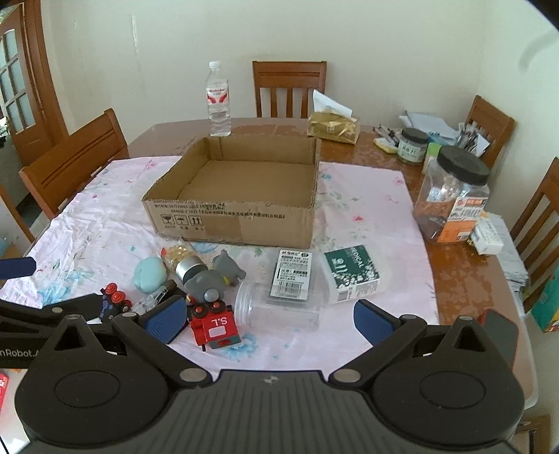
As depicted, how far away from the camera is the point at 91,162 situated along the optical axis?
0.64 metres

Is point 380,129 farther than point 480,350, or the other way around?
point 380,129

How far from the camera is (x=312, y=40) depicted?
1.04m

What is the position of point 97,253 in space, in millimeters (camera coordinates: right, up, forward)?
(-300, -24, 379)

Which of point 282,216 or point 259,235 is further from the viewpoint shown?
point 259,235

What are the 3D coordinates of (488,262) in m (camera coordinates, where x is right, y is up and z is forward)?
(0.378, -0.039, 0.332)

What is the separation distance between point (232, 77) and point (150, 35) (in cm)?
60.9

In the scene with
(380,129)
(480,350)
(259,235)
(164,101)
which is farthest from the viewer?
(164,101)

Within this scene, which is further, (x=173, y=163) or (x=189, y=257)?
(x=173, y=163)

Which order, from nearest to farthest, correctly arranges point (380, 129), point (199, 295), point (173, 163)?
1. point (199, 295)
2. point (173, 163)
3. point (380, 129)

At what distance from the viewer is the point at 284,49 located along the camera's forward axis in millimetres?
1095

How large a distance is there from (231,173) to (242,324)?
0.34 m

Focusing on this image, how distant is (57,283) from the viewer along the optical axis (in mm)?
331

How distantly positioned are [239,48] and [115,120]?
840 mm

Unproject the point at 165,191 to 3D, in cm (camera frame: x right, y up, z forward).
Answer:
(-17.8, 8.1, 41.0)

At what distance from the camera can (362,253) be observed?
1.013ft

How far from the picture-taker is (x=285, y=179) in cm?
48.8

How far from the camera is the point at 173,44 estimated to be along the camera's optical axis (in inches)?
43.42

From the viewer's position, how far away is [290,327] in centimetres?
28.8

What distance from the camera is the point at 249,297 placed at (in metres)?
0.27

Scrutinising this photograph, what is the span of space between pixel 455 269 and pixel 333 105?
46.7 cm

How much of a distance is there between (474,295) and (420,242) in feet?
0.42

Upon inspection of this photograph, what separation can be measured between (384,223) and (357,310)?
318 millimetres
